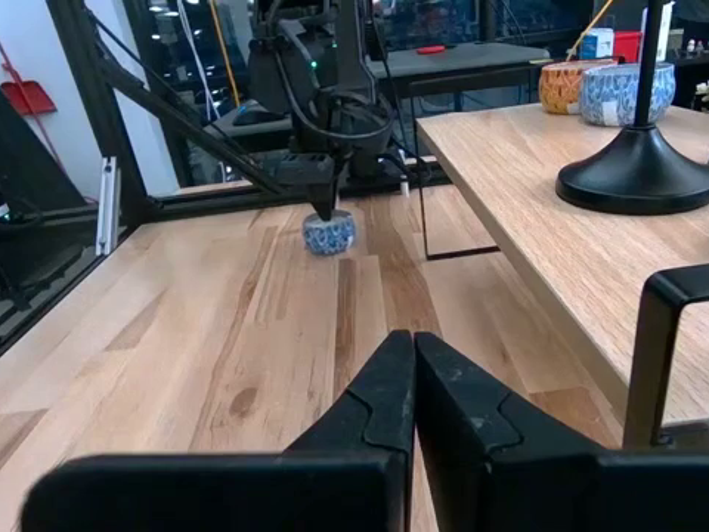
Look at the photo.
* **3D dist the surface at (104, 50) to the surface at (211, 65) (centimetres):** 322.3
* **farther object (the surface at (90, 312) | the surface at (443, 204)):** surface at (443, 204)
* **viewer distance to the surface at (104, 50) (centimetres):** 67.9
